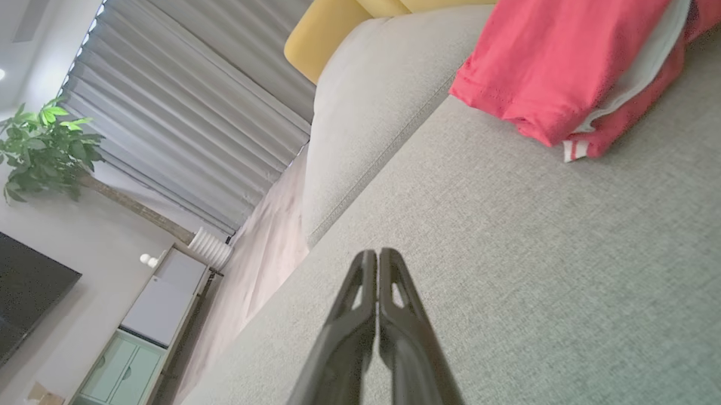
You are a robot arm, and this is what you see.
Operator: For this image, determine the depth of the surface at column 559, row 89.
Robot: 0.19 m.
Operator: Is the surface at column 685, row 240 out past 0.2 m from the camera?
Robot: No.
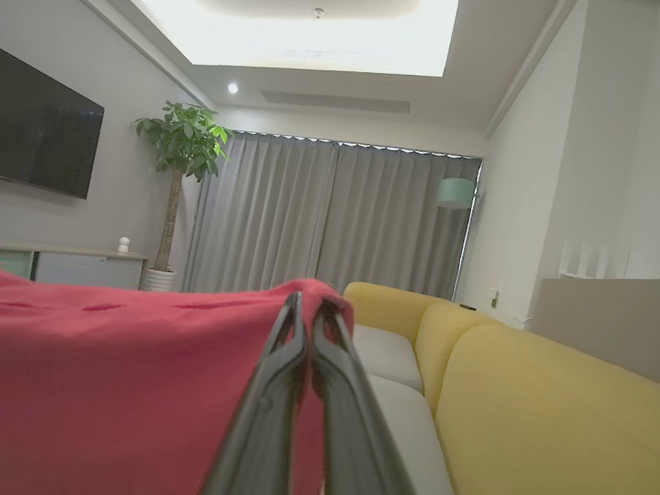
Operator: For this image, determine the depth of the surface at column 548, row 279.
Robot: 1.39 m.
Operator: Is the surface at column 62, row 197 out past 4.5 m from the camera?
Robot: No.
